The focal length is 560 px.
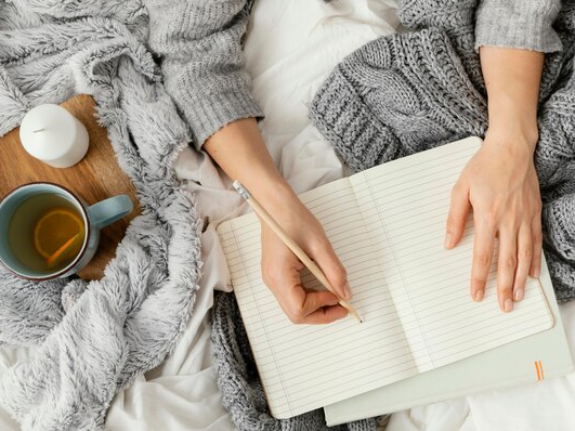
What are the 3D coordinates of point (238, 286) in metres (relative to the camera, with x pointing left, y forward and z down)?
(0.07, 0.77, 0.10)

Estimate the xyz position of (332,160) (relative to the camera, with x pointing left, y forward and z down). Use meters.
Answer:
(-0.07, 0.84, -0.08)

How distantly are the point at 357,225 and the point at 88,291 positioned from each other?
0.37 meters

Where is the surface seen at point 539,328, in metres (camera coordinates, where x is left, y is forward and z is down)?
(-0.33, 0.74, 0.15)

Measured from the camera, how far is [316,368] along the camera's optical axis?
2.41ft

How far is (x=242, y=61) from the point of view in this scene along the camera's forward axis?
0.85m

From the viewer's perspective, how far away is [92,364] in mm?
713

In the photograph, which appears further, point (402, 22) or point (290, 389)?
point (402, 22)

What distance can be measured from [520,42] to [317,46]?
29 cm

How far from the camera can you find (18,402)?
73cm

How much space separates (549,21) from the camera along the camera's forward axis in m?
0.81

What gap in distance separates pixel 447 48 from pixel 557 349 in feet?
1.45

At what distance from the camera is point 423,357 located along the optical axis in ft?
2.41

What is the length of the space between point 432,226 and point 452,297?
0.32 ft

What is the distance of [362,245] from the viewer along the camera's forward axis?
2.51 feet

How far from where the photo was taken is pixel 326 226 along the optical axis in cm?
78

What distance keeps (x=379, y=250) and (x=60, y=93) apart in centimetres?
51

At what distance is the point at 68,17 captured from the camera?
2.77 ft

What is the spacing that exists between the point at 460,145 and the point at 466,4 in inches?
8.6
